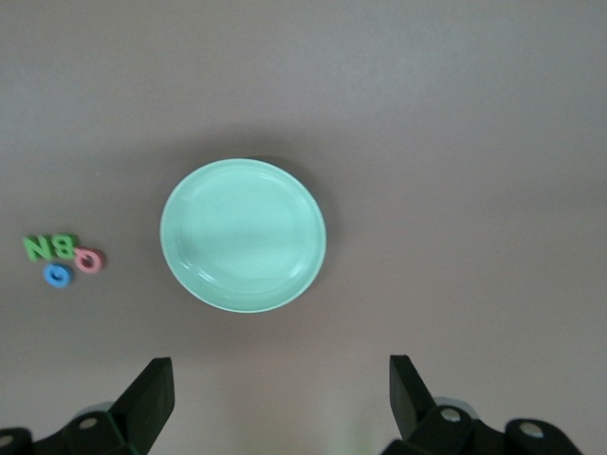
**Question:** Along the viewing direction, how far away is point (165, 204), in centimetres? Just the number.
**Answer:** 46

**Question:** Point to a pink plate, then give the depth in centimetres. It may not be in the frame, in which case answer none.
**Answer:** none

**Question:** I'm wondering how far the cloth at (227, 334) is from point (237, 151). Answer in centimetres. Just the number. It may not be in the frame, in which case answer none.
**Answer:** none

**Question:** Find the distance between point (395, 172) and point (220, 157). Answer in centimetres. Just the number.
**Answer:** 21

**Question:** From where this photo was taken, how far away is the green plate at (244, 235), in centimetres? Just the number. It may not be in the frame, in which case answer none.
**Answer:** 46

